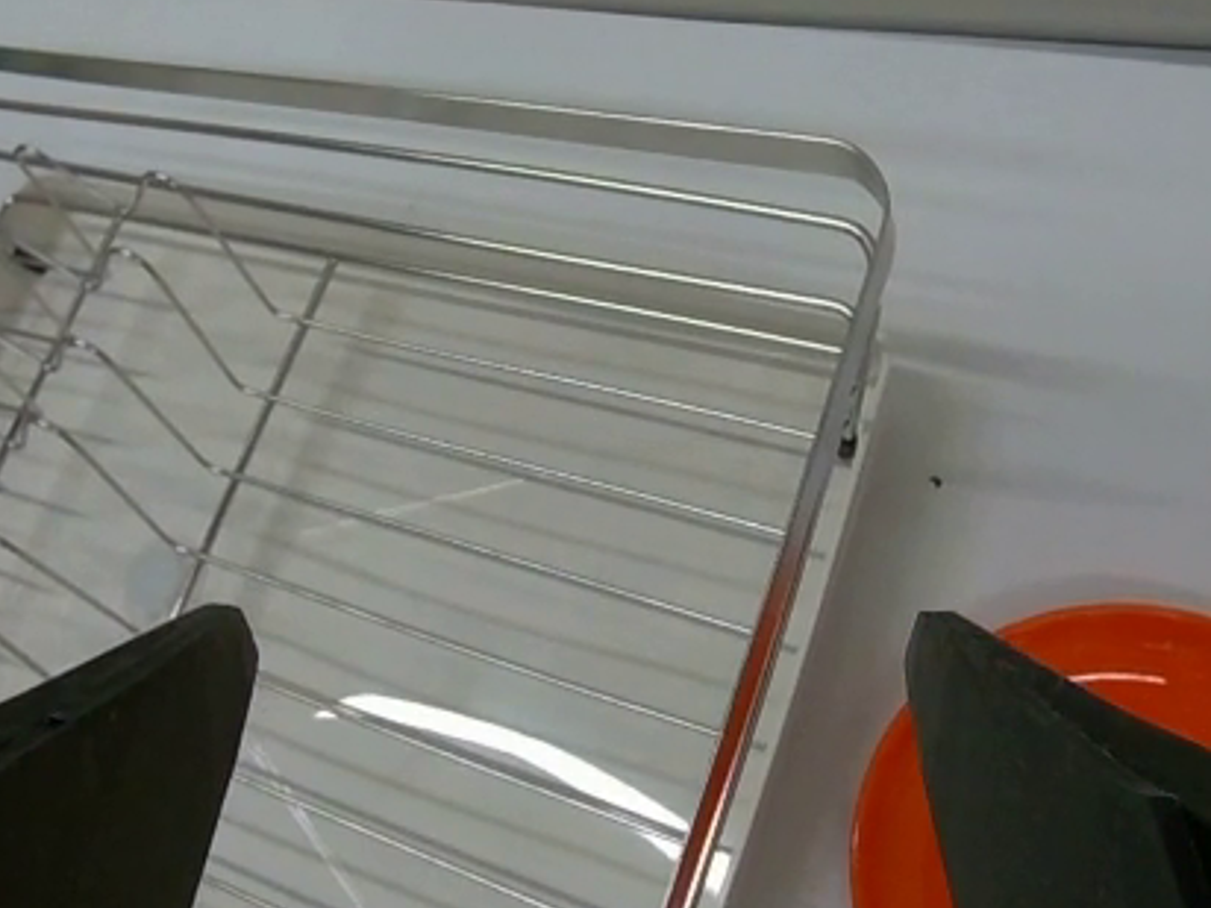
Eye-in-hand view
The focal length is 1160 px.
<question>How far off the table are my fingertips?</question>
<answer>about 22.7 cm</answer>
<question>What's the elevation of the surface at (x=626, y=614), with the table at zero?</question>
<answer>about 2.4 cm</answer>
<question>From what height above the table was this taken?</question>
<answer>about 36.5 cm</answer>
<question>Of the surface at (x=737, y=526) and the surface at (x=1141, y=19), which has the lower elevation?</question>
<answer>the surface at (x=1141, y=19)</answer>
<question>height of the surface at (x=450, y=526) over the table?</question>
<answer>about 2.4 cm</answer>
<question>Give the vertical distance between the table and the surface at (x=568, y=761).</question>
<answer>about 2.5 cm</answer>
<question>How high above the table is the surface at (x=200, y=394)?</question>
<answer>about 2.2 cm</answer>
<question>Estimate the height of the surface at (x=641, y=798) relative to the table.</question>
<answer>about 2.5 cm</answer>
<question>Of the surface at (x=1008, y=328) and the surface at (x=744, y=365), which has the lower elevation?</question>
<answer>the surface at (x=1008, y=328)</answer>
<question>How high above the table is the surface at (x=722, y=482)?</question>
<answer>about 2.5 cm</answer>
